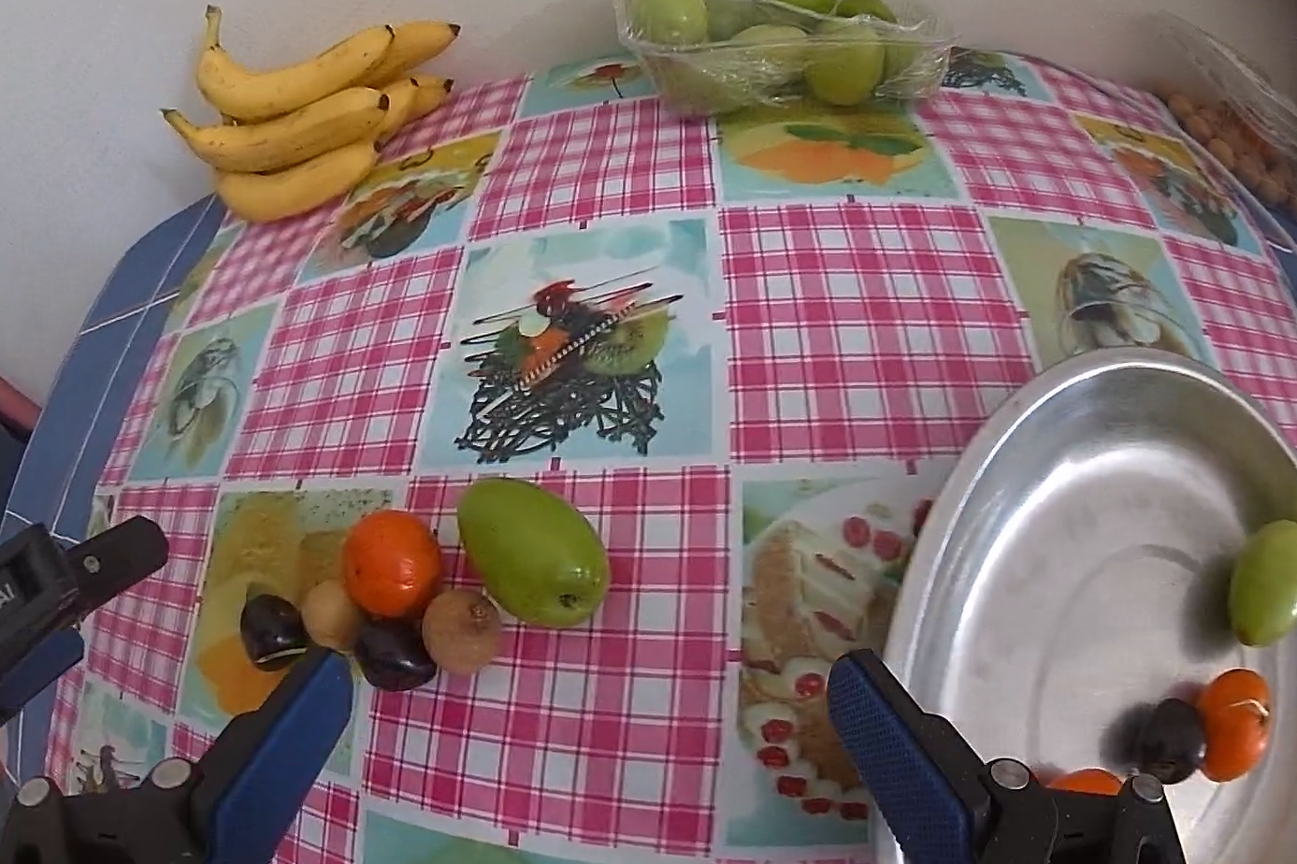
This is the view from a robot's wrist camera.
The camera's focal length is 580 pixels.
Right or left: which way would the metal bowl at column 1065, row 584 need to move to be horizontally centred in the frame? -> Left.
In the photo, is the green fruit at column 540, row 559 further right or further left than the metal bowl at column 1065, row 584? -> Left.
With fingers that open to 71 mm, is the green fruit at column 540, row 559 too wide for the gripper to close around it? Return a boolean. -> False
